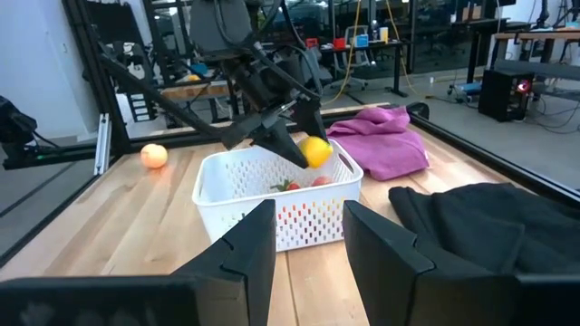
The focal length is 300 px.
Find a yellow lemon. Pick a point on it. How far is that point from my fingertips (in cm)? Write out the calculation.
Where the fingertips would meet: pixel (317, 212), depth ~ 10.9 cm
Yellow lemon: pixel (314, 148), depth ~ 38.7 cm
Ahead = object depth - fingertip depth = 38.7 - 10.9 = 27.8 cm
Right of the fingertips ~ 2.4 cm
Down from the fingertips ~ -3.7 cm
Total distance = sqrt(ahead**2 + right**2 + down**2) = sqrt(27.8**2 + 2.4**2 + (-3.7)**2) = 28.1 cm
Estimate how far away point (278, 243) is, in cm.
34.3
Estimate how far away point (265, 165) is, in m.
0.450
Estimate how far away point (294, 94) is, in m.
0.381
